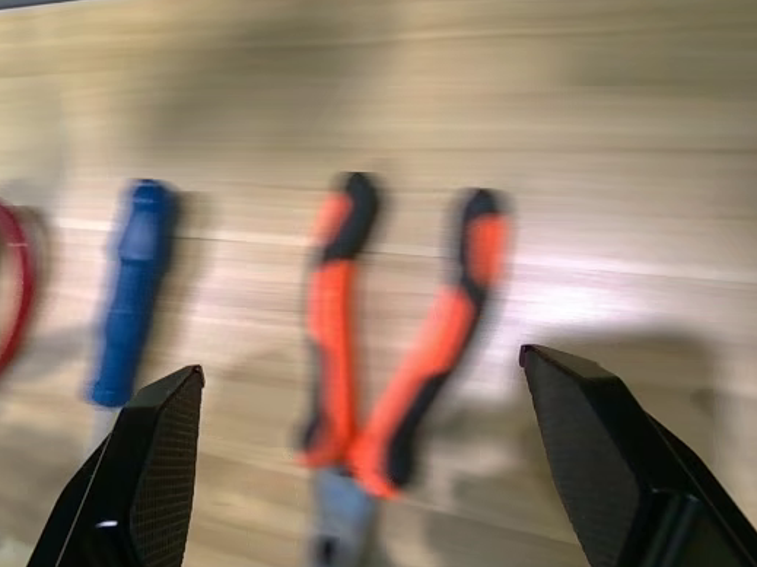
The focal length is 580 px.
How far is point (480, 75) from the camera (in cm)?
18.3
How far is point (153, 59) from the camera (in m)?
0.228
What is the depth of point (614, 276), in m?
0.165
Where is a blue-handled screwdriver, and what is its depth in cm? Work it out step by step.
Position in the image: (150, 207)
Edges: (105, 312), (151, 321)
Apparent span = sqrt((151 - 105)^2 + (321 - 312)^2) = 47 px
Physical span ≈ 1.7 cm
Depth = focal length * physical span / apparent span = 580 * 1.7 / 47 = 21.0 cm
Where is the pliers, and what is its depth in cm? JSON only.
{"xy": [360, 462], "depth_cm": 17.9}
